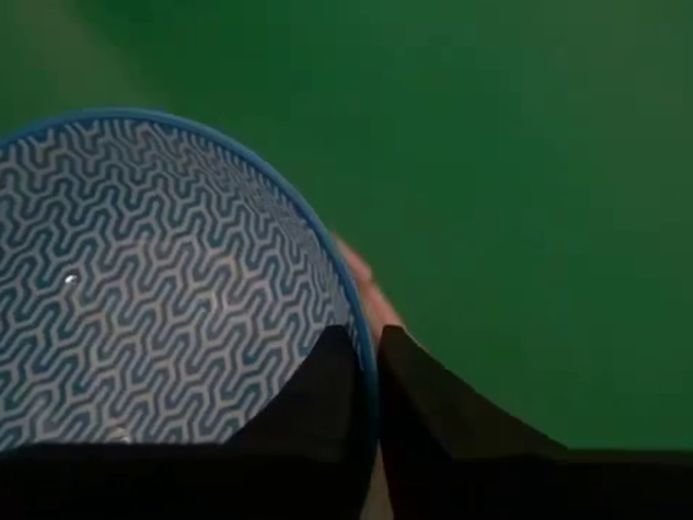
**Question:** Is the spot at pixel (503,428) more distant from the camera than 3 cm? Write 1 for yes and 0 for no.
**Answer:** 1

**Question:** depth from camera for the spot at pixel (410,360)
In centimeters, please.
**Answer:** Roughly 8.5 cm.

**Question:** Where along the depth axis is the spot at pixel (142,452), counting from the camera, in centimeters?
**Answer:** Roughly 3.4 cm.

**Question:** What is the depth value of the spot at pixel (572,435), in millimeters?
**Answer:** Roughly 200 mm.

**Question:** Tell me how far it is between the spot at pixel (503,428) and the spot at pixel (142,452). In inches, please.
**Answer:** Roughly 1.8 in.

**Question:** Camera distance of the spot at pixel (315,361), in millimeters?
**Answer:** Roughly 83 mm.

